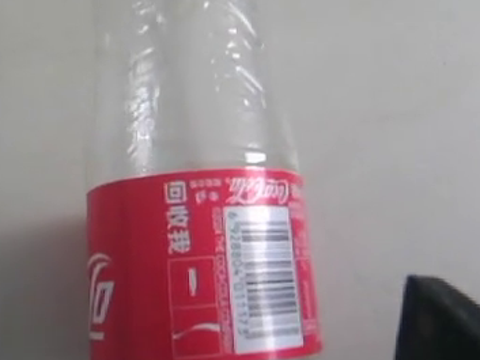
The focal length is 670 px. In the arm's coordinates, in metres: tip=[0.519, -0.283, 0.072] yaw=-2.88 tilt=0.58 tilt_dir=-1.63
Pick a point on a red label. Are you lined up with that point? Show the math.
Red label: pixel (201, 265)
Where the gripper would land: (167, 309)
Error right in the picture ~ 0.008 m
Error up in the picture ~ 0.010 m
Picture right, in the arm's axes = (cos(yaw), sin(yaw)) = (cos(-2.88), sin(-2.88)) = (-0.966, -0.259)
Picture up, in the arm's axes = (-sin(yaw), cos(yaw)) = (0.259, -0.966)
Move = error right * picture right + error up * picture up = 0.008 * (-0.966, -0.259) + 0.010 * (0.259, -0.966) = (-0.005, -0.012) m
New position = tip + move = (0.519, -0.283) + (-0.005, -0.012) = (0.514, -0.295) m
Length of the move = sqrt((-0.005)**2 + (-0.012)**2) = 0.013 m
Lined up (within 0.02 m)? 0.013 < 0.02, so yes
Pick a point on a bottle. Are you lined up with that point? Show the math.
Bottle: pixel (204, 333)
Where the gripper would land: (167, 309)
Error right in the picture ~ 0.008 m
Error up in the picture ~ -0.005 m
Picture right, in the arm's axes = (cos(yaw), sin(yaw)) = (cos(-2.88), sin(-2.88)) = (-0.966, -0.259)
Picture up, in the arm's axes = (-sin(yaw), cos(yaw)) = (0.259, -0.966)
Move = error right * picture right + error up * picture up = 0.008 * (-0.966, -0.259) + (-0.005) * (0.259, -0.966) = (-0.009, 0.003) m
New position = tip + move = (0.519, -0.283) + (-0.009, 0.003) = (0.510, -0.280) m
Length of the move = sqrt((-0.009)**2 + 0.003**2) = 0.009 m
Lined up (within 0.02 m)? 0.009 < 0.02, so yes
